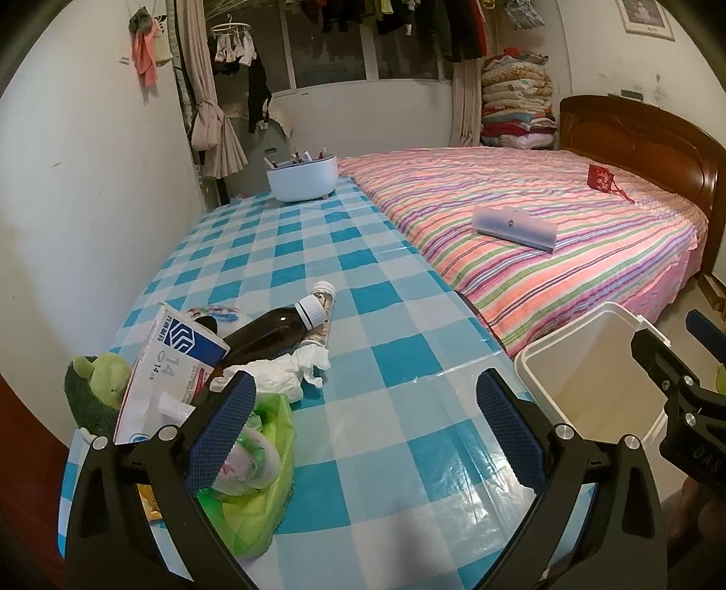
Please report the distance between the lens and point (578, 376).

~29 cm

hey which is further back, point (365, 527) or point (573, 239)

point (573, 239)

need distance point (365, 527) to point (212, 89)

~197 cm

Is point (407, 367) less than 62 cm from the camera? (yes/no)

yes

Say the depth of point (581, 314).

~36 cm

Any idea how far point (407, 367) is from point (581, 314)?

~33 cm

